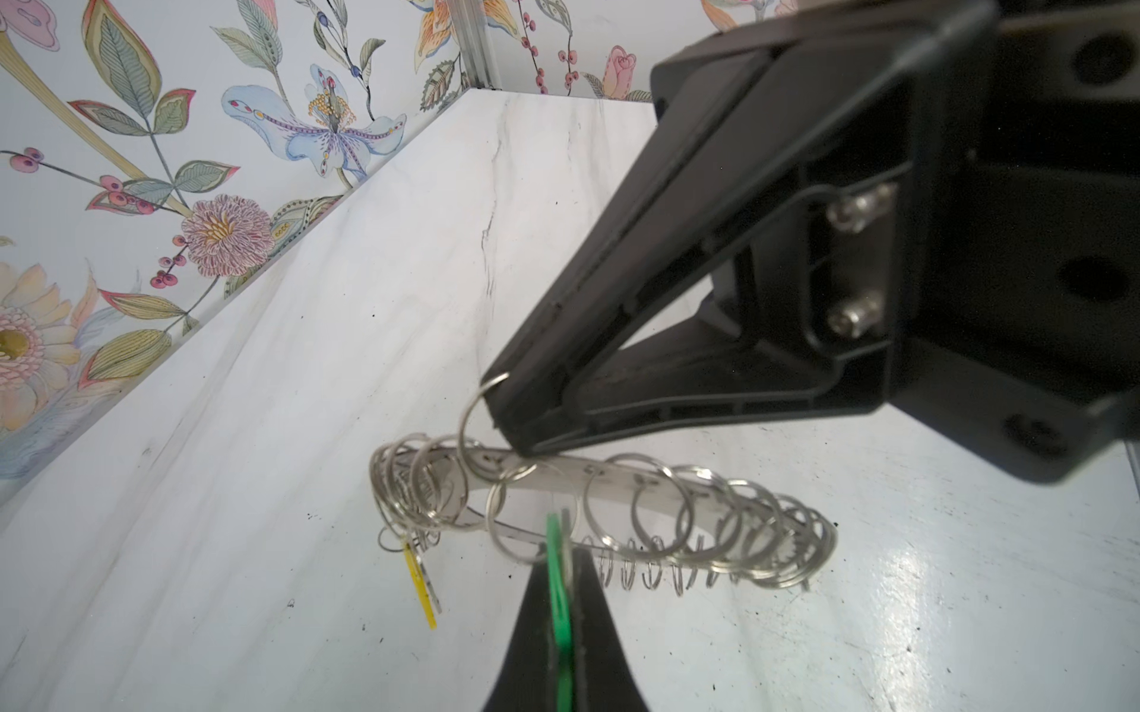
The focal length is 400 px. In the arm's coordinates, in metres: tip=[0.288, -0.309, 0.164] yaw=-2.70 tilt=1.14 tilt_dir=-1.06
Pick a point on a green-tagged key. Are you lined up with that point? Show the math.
Green-tagged key: at (559, 572)
Where the gripper would land if lowered straight down: (601, 636)
Gap right in the picture ~ 0.001 m
Gap up in the picture ~ -0.002 m
Picture right, in the arm's axes = (cos(yaw), sin(yaw)) = (cos(-2.70), sin(-2.70)) = (-0.904, -0.427)
Picture up, in the arm's axes = (-sin(yaw), cos(yaw)) = (0.427, -0.904)
Move = gap right * picture right + gap up * picture up = 0.001 * (-0.904, -0.427) + (-0.002) * (0.427, -0.904) = (-0.002, 0.001) m
Goal = tip + move = (0.288, -0.309) + (-0.002, 0.001) = (0.286, -0.308) m
Distance to move = sqrt((-0.002)**2 + 0.001**2) = 0.002 m
Lined up (within 0.02 m)? 0.002 < 0.02, so yes
